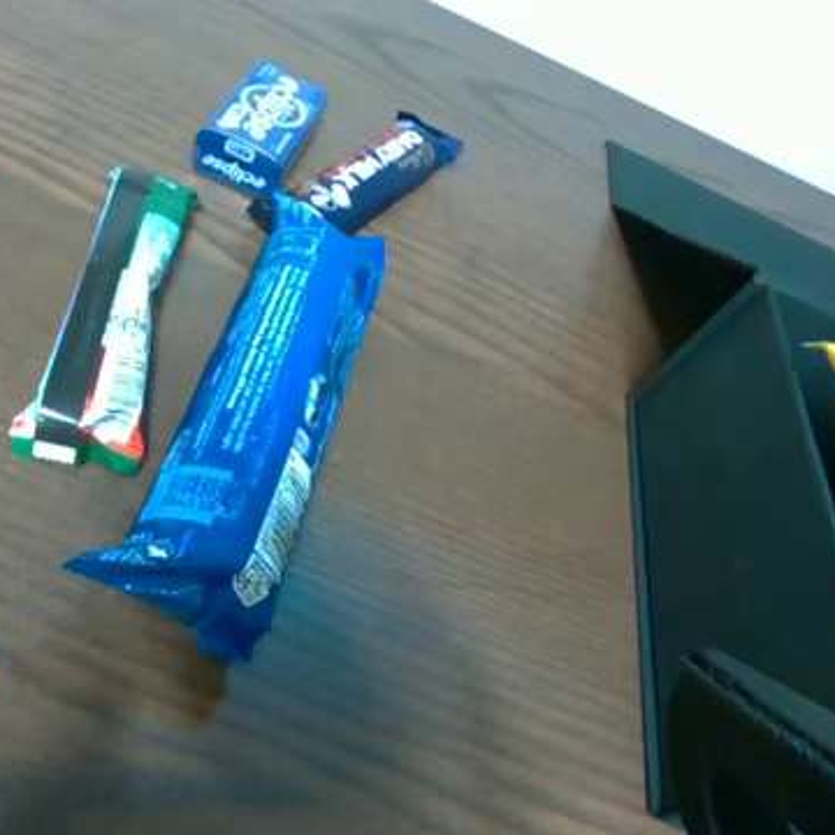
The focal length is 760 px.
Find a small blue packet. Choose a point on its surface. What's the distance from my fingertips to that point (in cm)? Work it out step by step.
Where the fingertips would meet: pixel (306, 686), depth ≈ 9.5 cm
Small blue packet: pixel (249, 140), depth ≈ 32.4 cm
Forward = object depth - fingertip depth = 32.4 - 9.5 = 22.9 cm
Right of the fingertips ≈ -2.7 cm
Down from the fingertips ≈ -15.4 cm
Distance = √(forward² + right² + down²) = √(22.9² + (-2.7)² + (-15.4)²) = 27.7 cm
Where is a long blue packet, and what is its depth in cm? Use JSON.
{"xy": [198, 560], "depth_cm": 18.6}
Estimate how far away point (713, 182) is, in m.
0.524
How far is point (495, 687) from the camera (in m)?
0.236
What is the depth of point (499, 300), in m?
0.355
